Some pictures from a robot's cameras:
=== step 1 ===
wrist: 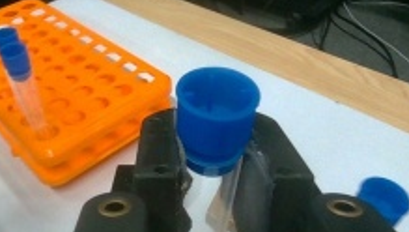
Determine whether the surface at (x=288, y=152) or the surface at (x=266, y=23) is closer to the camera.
The surface at (x=288, y=152).
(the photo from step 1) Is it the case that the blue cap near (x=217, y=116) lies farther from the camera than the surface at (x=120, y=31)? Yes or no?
No.
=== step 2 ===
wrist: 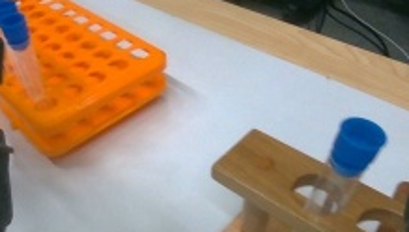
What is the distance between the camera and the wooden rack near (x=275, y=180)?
0.186 m.
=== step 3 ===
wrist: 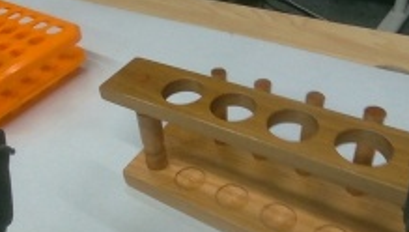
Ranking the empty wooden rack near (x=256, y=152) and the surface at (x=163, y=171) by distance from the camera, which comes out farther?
The surface at (x=163, y=171).
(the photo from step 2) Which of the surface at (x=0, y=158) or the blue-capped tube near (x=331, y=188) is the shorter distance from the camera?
The surface at (x=0, y=158).
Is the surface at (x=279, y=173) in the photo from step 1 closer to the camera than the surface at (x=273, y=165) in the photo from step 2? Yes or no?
Yes.
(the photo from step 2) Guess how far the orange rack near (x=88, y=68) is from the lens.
0.325 m.
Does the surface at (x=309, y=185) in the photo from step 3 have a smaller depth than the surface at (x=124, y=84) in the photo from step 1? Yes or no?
Yes.
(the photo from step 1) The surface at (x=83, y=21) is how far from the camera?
0.506 m.
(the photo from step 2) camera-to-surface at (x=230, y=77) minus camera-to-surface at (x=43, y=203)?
0.110 m.
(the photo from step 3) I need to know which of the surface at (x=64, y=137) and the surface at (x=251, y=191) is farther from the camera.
The surface at (x=64, y=137).
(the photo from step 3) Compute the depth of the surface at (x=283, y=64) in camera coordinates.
0.375 m.
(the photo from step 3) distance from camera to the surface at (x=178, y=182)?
0.259 m.
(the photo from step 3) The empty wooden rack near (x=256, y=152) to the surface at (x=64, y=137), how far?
0.192 m.
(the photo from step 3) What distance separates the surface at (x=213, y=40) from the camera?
0.416 m.
